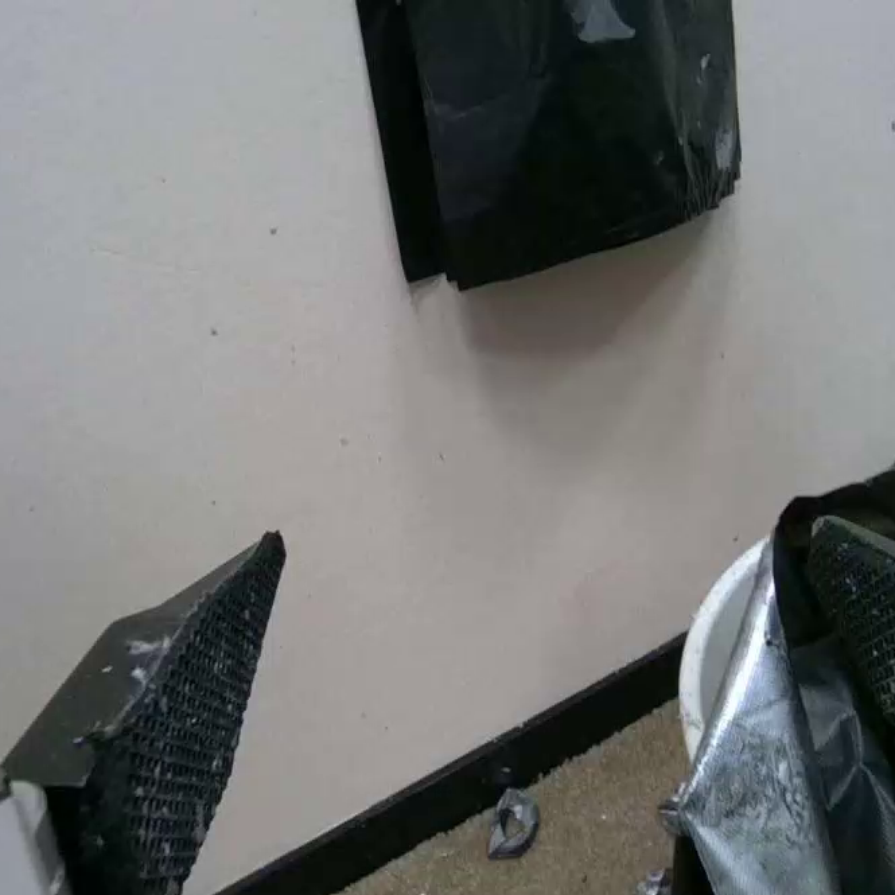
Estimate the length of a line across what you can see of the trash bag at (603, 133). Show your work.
Actual size ≈ 29.7 cm
Edge pixels: (382, 146), (738, 126)
Size in pixels = √((738 - 382)² + (146 - 126)²) = 357 px
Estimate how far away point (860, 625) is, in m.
0.11
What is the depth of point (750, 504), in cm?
70.0
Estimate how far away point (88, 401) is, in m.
0.49
